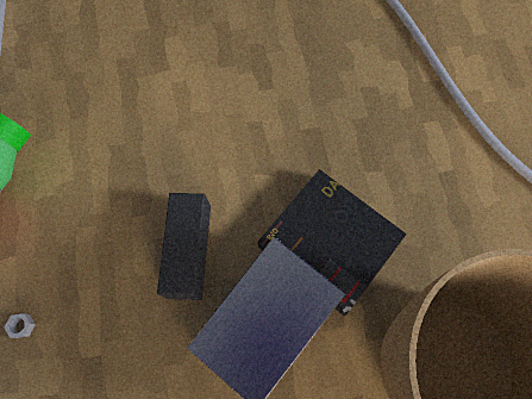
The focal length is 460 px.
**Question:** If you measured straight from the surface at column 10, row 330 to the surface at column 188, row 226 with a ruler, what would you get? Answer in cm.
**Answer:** 11.9 cm

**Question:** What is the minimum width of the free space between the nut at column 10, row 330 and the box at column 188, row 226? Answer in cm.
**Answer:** 7.8 cm

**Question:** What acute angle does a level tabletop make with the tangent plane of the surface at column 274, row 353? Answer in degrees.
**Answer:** 12°

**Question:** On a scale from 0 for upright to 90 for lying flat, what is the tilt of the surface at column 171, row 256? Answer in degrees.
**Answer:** 90°

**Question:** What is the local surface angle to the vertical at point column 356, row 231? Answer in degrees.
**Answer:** 90°

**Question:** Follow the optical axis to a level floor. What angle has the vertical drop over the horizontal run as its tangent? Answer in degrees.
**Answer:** 71°

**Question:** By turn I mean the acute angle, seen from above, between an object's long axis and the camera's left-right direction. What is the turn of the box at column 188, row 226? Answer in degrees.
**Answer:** 87°

